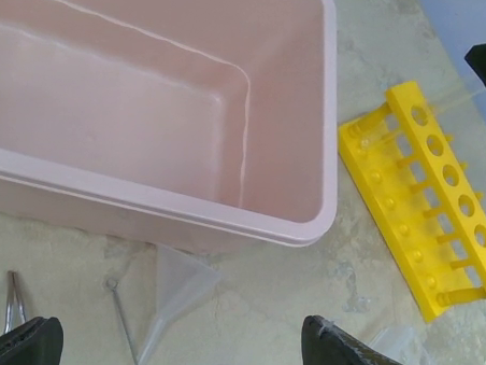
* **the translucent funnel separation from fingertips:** 251 mm.
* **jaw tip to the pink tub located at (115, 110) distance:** 306 mm.
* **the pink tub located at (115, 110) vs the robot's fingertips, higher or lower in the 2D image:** Higher.
